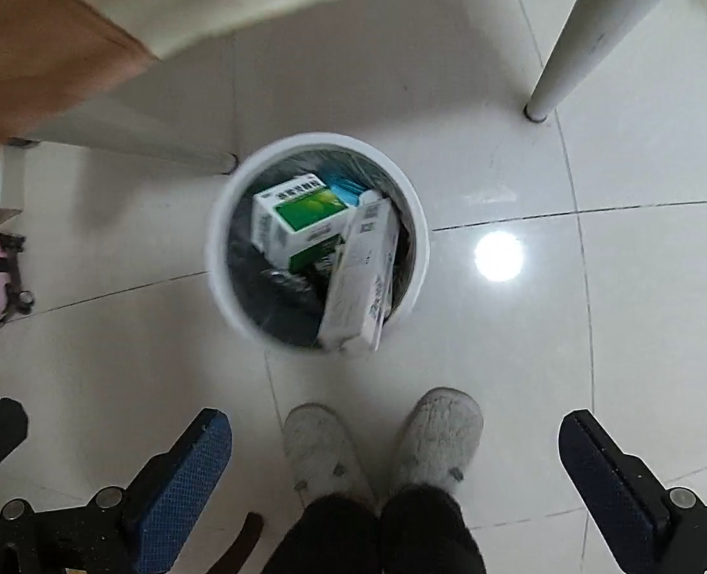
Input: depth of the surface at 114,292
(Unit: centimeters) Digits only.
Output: 76.2
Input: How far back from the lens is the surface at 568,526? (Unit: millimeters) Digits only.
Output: 610
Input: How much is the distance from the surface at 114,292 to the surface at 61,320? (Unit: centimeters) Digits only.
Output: 23.7
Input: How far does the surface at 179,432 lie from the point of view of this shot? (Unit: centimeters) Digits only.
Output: 75.1
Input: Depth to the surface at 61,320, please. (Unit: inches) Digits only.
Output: 31.8
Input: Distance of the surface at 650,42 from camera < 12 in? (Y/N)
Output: N.
